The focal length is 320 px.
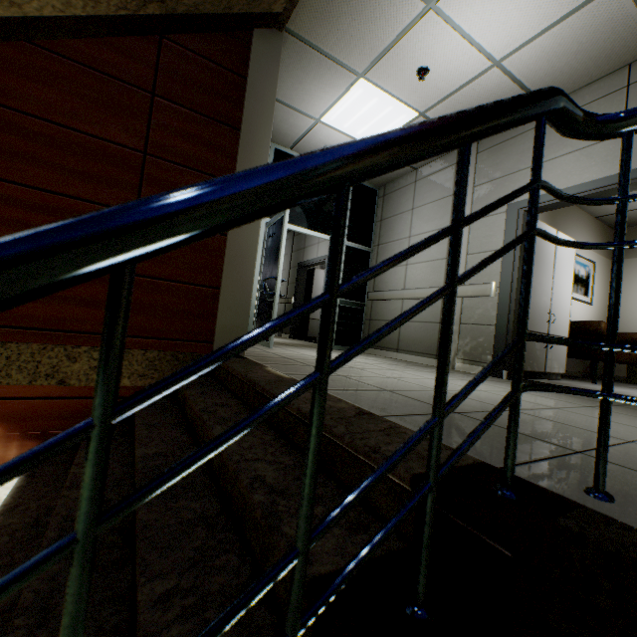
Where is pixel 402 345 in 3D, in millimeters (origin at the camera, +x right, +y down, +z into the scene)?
(1409, 459, 5336)

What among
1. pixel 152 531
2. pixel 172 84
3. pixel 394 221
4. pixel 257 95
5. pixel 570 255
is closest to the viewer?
pixel 152 531

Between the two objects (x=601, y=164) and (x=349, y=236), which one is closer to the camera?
(x=601, y=164)

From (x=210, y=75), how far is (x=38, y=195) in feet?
5.78

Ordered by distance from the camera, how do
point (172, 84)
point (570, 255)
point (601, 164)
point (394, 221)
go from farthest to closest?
1. point (394, 221)
2. point (570, 255)
3. point (601, 164)
4. point (172, 84)

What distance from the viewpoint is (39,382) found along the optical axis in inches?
90.4

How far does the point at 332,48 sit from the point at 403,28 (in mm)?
732

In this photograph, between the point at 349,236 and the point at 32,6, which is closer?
the point at 32,6

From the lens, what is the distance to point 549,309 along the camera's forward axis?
446 centimetres

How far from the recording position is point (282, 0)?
2.80m

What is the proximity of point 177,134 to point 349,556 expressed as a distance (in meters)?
3.19

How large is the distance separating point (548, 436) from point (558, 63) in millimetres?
3906

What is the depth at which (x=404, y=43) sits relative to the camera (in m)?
3.20

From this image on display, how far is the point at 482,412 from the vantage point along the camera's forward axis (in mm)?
1657

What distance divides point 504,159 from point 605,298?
5037mm

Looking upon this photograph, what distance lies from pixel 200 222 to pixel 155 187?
9.13ft

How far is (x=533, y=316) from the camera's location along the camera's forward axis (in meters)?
4.25

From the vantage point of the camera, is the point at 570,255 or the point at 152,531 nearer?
the point at 152,531

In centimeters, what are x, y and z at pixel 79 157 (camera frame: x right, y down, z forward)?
(-181, -121, 240)

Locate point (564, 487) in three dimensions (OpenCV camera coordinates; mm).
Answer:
(633, 433, 818)

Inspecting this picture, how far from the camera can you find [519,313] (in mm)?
757

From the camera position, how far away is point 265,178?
40 centimetres

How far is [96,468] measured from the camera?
1.10 ft
